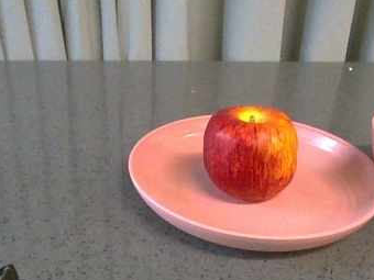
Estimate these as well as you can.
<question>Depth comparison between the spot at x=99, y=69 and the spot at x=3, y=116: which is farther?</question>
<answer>The spot at x=99, y=69.</answer>
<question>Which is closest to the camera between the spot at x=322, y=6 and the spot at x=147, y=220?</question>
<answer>The spot at x=147, y=220.</answer>
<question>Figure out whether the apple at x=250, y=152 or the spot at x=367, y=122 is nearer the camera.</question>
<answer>The apple at x=250, y=152.</answer>
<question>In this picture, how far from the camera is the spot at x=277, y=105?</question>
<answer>Around 556mm.</answer>
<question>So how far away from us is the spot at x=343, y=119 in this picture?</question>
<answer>Around 523mm.</answer>
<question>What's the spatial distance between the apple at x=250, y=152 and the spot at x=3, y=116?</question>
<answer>Around 318mm.</answer>
